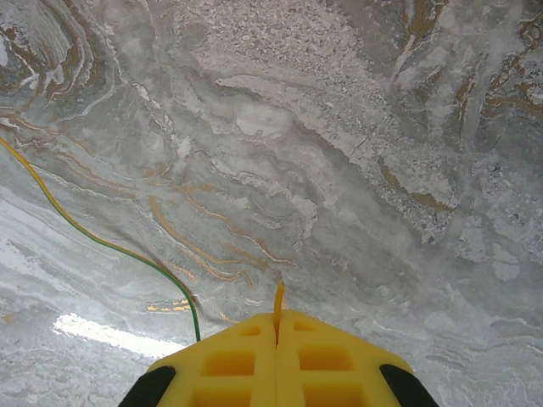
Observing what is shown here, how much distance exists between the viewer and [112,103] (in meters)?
0.15

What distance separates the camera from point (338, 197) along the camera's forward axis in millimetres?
147

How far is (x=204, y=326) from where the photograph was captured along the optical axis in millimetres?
149

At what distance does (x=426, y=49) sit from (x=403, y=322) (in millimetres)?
122

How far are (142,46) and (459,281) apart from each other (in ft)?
0.58

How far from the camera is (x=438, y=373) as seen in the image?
0.14m

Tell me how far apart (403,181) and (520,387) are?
0.10 meters

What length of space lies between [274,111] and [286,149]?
1.8 cm

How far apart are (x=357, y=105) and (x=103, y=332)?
15.4 cm

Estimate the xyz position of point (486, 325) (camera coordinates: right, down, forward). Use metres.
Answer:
(0.094, 0.054, 0.145)

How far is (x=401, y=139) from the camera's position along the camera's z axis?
146 mm

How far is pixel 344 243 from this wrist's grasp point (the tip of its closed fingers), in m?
0.06

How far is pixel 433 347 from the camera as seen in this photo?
0.15 metres

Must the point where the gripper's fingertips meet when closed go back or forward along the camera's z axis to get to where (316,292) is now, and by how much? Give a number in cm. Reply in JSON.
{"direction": "forward", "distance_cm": 5.4}

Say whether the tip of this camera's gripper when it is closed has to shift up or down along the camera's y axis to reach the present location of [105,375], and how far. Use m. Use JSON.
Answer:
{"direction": "down", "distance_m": 0.043}

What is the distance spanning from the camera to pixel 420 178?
0.15 m

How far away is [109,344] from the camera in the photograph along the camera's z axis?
15.0cm

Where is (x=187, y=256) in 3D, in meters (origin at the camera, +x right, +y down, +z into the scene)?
(-0.038, 0.024, 0.149)

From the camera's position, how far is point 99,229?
150 mm

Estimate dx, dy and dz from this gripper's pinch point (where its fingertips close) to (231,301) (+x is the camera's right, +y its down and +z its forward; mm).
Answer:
(-20, 8, 55)

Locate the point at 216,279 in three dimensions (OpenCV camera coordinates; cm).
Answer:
(-2.5, 3.4, 14.9)

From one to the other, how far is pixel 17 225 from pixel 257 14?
0.15 metres
